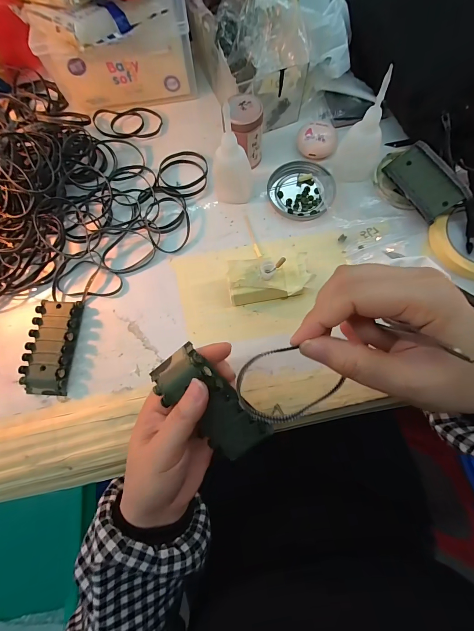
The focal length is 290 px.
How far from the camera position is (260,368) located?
0.292 meters

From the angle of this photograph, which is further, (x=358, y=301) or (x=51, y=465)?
(x=51, y=465)

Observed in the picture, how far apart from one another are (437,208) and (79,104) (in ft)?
1.541

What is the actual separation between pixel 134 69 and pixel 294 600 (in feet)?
2.269

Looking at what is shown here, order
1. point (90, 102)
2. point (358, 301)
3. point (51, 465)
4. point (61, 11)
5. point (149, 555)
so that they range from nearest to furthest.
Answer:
1. point (358, 301)
2. point (149, 555)
3. point (51, 465)
4. point (61, 11)
5. point (90, 102)

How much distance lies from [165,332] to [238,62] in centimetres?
32.6

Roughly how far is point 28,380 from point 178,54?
41.2 centimetres

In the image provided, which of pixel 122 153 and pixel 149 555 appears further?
pixel 122 153

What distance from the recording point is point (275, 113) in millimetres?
370

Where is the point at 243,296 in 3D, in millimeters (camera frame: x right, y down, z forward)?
(7, -18, 289)

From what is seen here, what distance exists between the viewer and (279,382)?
28.8cm

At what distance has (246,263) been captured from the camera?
0.292 meters

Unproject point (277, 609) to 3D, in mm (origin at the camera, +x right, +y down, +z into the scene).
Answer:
(49, 358, 347)

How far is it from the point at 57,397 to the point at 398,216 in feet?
1.351

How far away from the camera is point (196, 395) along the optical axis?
0.200 meters

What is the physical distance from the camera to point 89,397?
0.965 feet

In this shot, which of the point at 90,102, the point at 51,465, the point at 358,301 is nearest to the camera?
the point at 358,301

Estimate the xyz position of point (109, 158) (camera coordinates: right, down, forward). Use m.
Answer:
(-0.166, -0.204, 0.383)

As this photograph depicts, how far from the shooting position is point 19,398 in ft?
0.975

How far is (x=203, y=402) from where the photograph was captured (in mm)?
201

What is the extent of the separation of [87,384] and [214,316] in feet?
0.484

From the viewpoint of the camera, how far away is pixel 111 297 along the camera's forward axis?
32.6 cm

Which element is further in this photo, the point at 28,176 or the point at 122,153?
the point at 122,153
